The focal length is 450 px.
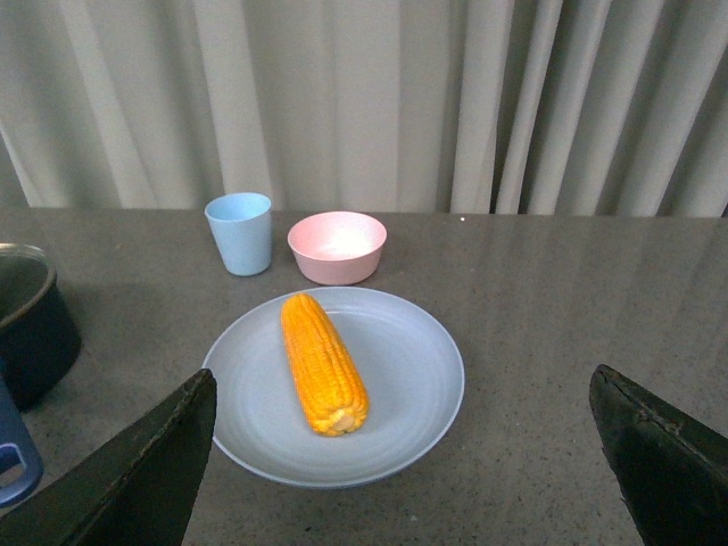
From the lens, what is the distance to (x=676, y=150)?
2.049 ft

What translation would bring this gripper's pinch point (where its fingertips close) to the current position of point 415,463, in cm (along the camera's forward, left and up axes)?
(24.5, -3.1, -11.9)

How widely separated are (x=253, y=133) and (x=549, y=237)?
1.465 feet

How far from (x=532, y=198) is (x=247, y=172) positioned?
43.3 cm

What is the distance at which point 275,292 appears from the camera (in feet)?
1.745

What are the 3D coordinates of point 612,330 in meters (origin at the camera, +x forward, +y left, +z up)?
(0.477, -0.263, -0.055)

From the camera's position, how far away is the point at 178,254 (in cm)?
60.8

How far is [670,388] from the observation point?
41.0 centimetres

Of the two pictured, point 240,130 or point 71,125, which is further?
point 71,125

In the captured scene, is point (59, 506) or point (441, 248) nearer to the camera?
point (59, 506)

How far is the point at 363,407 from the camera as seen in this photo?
1.145ft

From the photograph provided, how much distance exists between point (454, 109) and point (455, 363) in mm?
398

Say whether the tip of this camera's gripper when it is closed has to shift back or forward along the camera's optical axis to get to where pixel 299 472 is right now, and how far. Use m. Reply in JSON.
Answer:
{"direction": "forward", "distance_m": 0.231}

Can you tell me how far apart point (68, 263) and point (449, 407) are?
524mm

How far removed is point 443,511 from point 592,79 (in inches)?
22.30

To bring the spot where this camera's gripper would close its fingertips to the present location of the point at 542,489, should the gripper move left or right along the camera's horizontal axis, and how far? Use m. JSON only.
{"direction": "right", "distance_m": 0.122}

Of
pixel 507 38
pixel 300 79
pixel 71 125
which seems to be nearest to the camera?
pixel 507 38

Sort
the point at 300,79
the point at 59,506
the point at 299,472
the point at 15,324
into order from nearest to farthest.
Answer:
the point at 59,506 < the point at 299,472 < the point at 15,324 < the point at 300,79

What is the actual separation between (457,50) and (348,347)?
1.367 ft

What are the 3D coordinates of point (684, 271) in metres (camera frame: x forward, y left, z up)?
(0.572, -0.408, 0.009)

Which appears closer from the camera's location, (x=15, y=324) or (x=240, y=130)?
(x=15, y=324)

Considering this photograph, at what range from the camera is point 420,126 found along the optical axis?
636 mm

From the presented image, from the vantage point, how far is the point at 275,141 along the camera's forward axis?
65.8 cm

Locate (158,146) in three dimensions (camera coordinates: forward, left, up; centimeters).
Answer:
(66.6, 30.4, 19.6)

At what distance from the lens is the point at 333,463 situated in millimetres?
340

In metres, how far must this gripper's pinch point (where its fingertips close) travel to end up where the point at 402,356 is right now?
0.337

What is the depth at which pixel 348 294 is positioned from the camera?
0.483 m
